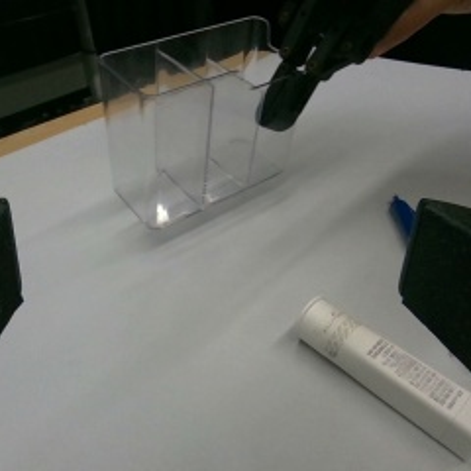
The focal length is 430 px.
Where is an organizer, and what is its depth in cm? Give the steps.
Position in the image: (193, 152)
Endpoints: (175, 35), (216, 201)
Size in the image = √((216 - 175)² + (201 - 35)²) = 171 px
Physical size ≈ 11.8 cm
Depth = focal length · physical size / size in the image = 430 · 11.8 / 171 = 29.7 cm
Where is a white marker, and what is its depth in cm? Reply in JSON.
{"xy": [442, 407], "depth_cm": 17.5}
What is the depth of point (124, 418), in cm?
20.7
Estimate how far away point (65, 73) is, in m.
1.793
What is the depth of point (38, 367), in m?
0.236
